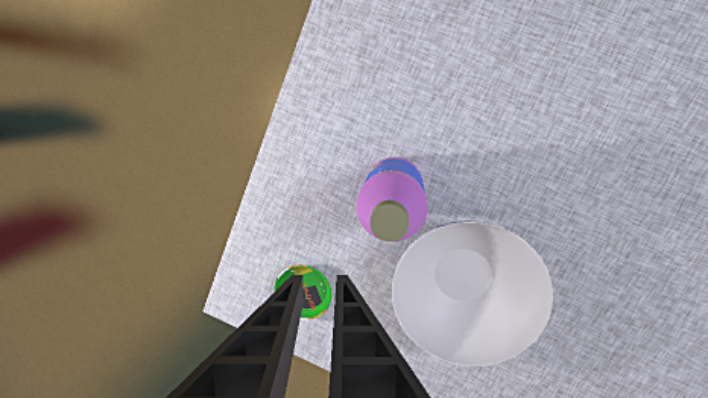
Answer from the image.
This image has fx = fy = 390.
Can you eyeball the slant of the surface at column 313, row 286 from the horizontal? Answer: 0 deg
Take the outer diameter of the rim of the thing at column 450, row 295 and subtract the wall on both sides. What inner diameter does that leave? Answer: 15 centimeters
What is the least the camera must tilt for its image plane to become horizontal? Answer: 17 deg
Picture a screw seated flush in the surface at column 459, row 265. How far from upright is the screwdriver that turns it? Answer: 0 deg
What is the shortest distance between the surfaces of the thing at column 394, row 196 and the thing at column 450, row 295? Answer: 2 centimeters
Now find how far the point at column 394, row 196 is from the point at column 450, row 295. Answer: 19 centimeters
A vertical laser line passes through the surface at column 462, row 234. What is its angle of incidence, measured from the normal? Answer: 36 deg
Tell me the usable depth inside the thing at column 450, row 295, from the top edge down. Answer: 5 centimeters
